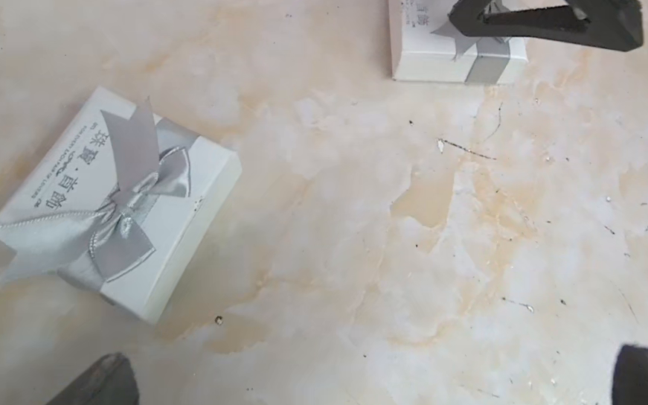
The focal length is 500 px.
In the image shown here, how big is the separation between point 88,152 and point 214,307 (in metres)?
0.087

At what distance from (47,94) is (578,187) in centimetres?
29.9

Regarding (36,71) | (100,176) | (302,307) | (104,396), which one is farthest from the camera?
(36,71)

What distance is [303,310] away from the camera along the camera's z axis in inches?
10.06

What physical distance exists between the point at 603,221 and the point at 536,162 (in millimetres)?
47

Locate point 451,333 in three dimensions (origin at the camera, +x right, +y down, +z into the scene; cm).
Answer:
(6.4, 5.8, 25.6)

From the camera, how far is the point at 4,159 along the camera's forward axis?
267 millimetres

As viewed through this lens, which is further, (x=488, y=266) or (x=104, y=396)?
(x=488, y=266)

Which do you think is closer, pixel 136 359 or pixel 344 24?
pixel 136 359

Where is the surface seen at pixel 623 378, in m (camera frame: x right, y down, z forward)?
(0.057, 0.030, 0.096)

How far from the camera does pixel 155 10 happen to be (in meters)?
0.297

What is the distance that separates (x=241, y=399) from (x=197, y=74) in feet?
0.518

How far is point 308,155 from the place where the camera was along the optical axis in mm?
277

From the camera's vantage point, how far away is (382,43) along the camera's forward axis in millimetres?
300

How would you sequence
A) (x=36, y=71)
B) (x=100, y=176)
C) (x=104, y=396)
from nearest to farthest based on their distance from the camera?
(x=104, y=396) < (x=100, y=176) < (x=36, y=71)

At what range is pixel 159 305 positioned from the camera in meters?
0.233

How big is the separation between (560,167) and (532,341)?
0.093m

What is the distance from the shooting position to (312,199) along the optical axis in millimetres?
270

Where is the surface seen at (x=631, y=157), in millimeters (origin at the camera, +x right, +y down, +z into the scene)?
(187, -26, 288)

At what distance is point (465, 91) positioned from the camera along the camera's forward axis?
11.57 inches

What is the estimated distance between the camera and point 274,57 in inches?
11.52

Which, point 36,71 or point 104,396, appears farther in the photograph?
point 36,71

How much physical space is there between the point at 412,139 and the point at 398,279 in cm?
7.4
